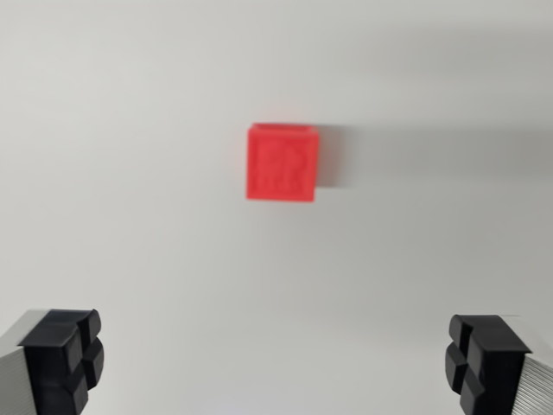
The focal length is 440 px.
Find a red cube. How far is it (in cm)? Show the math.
Position in the image: (281, 149)
Endpoints: (248, 160), (316, 164)
Size in the image = √((316 - 248)² + (164 - 160)²) = 68 px
Physical size ≈ 5.2 cm
Depth = focal length · physical size / size in the image = 440 · 5.2 / 68 = 33.6 cm
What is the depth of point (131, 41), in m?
0.35
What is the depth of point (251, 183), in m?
0.33
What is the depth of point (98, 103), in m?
0.37
